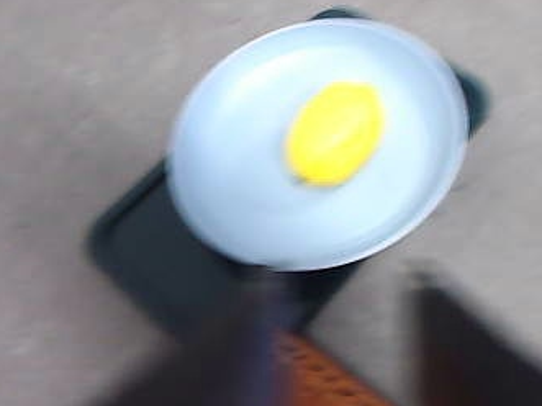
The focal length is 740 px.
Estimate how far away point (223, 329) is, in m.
0.102
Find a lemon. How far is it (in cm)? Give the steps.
Position in the image: (334, 133)
Opposite edges: (294, 173), (375, 92)
Size in the image = √((375 − 294)² + (173 − 92)²) = 115 px
Physical size ≈ 7.9 cm
Distance = focal length × physical size ÷ size in the image = 740 × 7.9 ÷ 115 = 50.8 cm
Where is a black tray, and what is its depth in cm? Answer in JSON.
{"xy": [177, 280], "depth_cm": 49.0}
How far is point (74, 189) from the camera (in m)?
0.551
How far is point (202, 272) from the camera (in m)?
0.490
